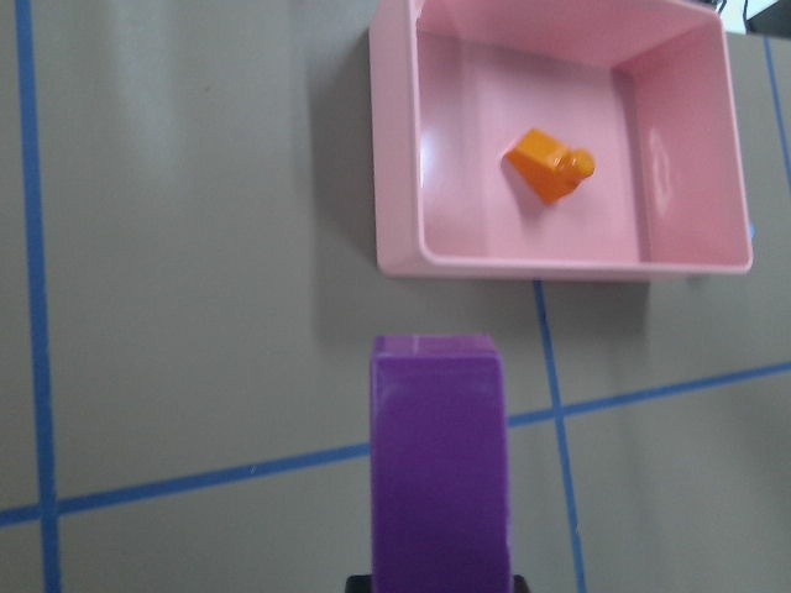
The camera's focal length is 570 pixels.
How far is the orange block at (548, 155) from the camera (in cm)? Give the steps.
Actual span ≈ 6.7 cm
Endpoints: (528, 132), (575, 187)
Span in the image = √((575 − 528)² + (187 − 132)²) = 72 px
Distance = focal length × actual span ÷ span in the image = 570 × 6.7 ÷ 72 = 53.0 cm
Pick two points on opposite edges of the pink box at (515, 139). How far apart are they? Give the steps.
Actual span ≈ 32.9 cm
Endpoints: (373, 139), (737, 139)
Span in the image = 737 − 373 = 364 px
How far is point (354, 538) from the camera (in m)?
0.44
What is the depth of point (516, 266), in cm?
40.7
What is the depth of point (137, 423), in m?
0.39
